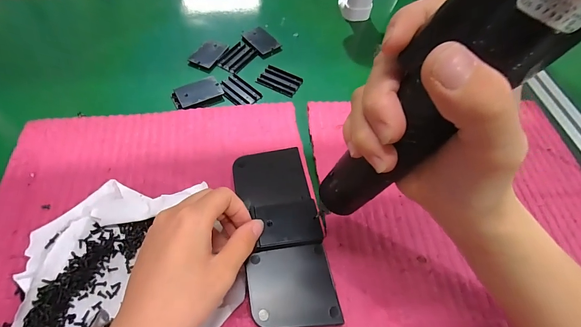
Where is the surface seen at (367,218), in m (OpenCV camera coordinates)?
(0.075, 0.055, 0.317)

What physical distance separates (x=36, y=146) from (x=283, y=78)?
298 mm

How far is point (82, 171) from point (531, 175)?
1.583 ft

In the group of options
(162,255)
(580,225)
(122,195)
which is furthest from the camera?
(580,225)

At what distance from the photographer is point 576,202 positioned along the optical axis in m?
0.350

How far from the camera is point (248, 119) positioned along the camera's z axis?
373 millimetres

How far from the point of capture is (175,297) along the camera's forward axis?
0.186 metres

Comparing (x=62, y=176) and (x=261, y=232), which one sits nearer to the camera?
(x=261, y=232)

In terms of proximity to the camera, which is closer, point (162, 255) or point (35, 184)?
point (162, 255)

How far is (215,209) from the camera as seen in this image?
0.225 m

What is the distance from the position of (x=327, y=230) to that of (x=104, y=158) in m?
0.247

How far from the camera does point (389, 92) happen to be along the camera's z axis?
0.151 meters

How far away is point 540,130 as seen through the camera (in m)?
0.400

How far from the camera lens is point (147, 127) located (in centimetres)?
35.0

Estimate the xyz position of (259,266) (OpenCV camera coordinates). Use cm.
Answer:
(-2.7, 8.6, 26.2)

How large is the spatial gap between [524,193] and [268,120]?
0.947 ft

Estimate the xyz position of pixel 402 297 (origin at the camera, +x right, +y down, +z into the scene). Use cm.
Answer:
(9.6, 11.6, 28.0)

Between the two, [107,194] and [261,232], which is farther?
[107,194]

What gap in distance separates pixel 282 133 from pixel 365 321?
0.208 meters

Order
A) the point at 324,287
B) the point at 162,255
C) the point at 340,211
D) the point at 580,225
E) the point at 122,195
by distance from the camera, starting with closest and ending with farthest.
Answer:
the point at 162,255, the point at 340,211, the point at 324,287, the point at 122,195, the point at 580,225

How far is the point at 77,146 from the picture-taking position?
1.076 feet

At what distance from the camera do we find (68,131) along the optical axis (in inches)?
13.29

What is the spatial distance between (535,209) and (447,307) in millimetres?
153
